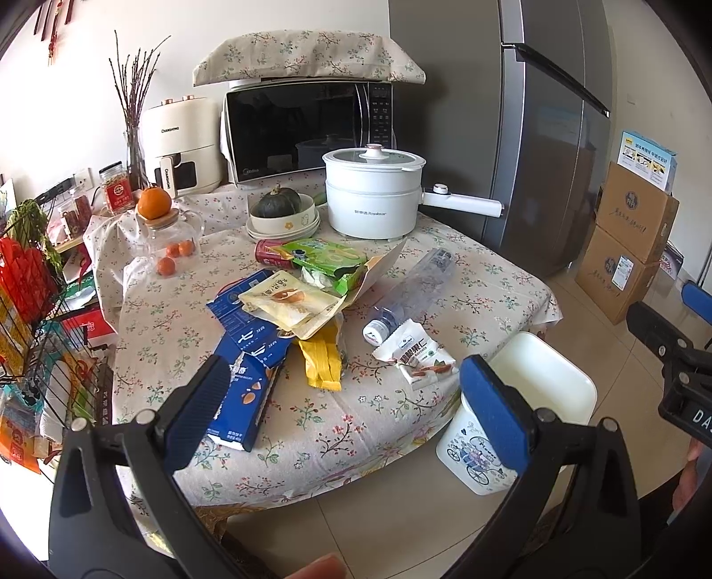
the spot at pixel (437, 295) depth from viewpoint	45.2cm
the spot at pixel (296, 184) depth from viewpoint	71.8cm
the spot at pixel (277, 450) depth from viewpoint	24.8cm
the spot at pixel (337, 368) depth from viewpoint	29.4cm
the spot at pixel (191, 291) depth from viewpoint	47.3cm
the spot at pixel (407, 57) depth from viewpoint	53.5cm
the spot at pixel (239, 279) observed depth	48.7cm
real distance the spot at pixel (407, 57) to the spot at pixel (296, 184)	48.0cm
